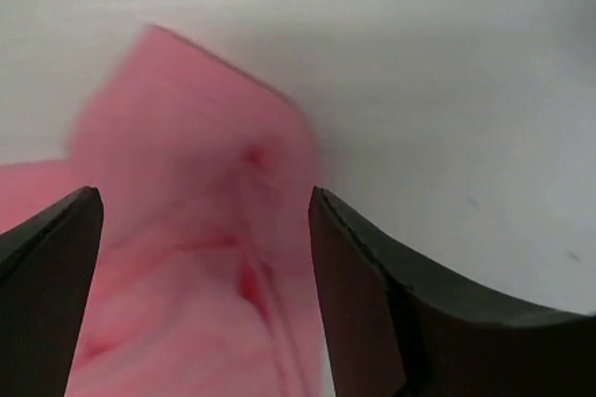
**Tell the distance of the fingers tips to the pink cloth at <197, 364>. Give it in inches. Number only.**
5.7

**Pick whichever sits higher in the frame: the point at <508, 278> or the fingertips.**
the fingertips

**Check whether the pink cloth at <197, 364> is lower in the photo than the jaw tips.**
yes

